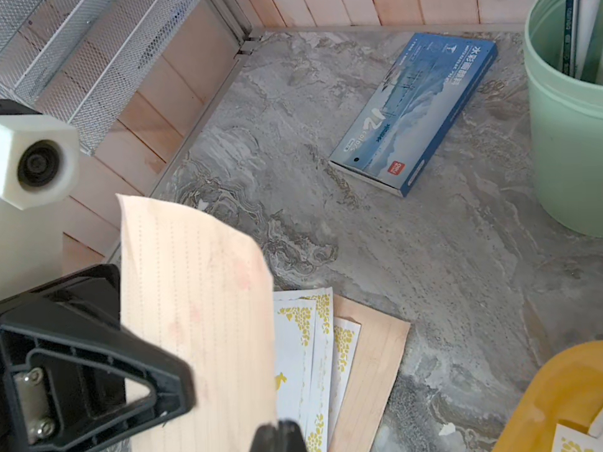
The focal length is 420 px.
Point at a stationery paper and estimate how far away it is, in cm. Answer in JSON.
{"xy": [198, 287], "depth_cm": 14.1}
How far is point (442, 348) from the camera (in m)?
0.344
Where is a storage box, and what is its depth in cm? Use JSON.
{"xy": [388, 144], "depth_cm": 45.3}
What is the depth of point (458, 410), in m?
0.318
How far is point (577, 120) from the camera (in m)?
0.243
